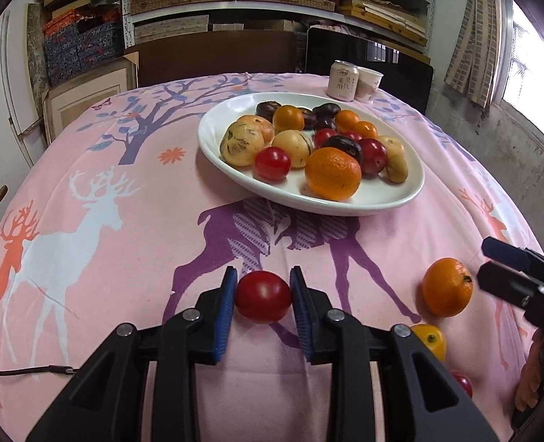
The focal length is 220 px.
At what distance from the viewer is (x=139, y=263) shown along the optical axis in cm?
13.9

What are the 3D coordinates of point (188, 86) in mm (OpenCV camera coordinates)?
(-190, -312, 421)

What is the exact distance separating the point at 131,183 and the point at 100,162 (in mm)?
86

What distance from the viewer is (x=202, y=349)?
6.5 cm

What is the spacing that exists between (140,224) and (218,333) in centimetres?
13.2

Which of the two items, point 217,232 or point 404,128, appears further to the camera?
point 404,128

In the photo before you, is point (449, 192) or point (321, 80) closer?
point (449, 192)

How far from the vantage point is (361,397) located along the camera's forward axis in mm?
42

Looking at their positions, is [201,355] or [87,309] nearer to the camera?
[201,355]

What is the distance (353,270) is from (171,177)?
0.608ft

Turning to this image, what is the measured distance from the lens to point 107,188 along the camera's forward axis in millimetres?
186

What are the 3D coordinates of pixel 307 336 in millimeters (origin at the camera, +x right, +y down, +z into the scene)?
(13, 42, 73)

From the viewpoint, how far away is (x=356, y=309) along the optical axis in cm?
13.3

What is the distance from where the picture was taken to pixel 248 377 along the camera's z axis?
0.329 ft

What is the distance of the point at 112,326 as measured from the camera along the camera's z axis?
10.4 cm

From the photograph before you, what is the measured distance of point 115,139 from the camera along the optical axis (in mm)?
256

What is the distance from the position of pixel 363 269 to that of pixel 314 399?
0.098 meters

